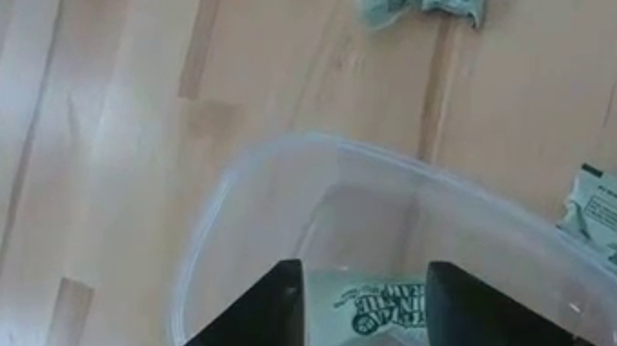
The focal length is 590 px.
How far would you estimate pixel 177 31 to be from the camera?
0.276m

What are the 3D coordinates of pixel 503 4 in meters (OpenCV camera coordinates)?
(0.069, -0.060, 0.210)

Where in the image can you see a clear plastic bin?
[221,217]

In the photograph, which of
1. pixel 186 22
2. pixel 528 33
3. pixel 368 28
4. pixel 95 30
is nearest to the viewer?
pixel 528 33

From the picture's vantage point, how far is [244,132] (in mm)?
250

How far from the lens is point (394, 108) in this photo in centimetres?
22.2

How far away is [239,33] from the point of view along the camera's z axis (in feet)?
0.852

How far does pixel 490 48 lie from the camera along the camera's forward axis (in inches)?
8.25

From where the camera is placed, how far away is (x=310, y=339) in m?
0.217

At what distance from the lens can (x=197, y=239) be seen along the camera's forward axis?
0.253m

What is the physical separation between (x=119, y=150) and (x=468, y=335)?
0.756ft

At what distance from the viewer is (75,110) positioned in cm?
29.8

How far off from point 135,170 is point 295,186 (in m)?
0.085

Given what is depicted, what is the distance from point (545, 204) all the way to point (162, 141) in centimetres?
16.5

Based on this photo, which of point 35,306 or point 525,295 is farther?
point 35,306

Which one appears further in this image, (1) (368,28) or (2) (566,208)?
(1) (368,28)

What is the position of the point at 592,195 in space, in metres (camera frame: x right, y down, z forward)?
(0.090, 0.007, 0.185)

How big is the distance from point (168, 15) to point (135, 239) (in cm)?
10.6
